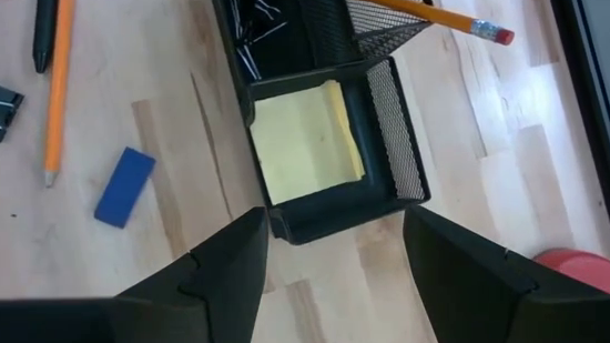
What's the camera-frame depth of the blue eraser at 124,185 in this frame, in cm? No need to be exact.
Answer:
23 cm
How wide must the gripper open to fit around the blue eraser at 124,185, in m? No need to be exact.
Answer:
0.02 m
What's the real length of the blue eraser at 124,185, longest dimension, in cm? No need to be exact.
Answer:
5 cm
